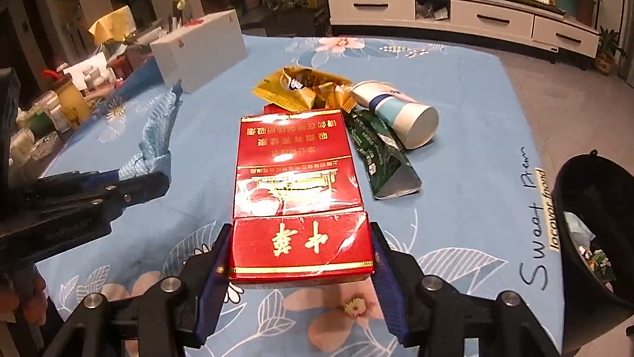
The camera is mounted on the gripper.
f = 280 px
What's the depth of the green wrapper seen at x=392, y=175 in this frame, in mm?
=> Somewhere near 241 millimeters.
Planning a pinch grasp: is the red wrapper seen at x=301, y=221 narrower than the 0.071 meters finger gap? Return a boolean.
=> True
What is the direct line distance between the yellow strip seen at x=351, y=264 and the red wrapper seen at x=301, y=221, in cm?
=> Roughly 3 centimeters in a straight line.
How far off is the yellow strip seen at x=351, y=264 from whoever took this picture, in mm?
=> 99 millimeters, roughly.
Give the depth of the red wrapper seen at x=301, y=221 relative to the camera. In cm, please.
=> Roughly 11 centimeters.
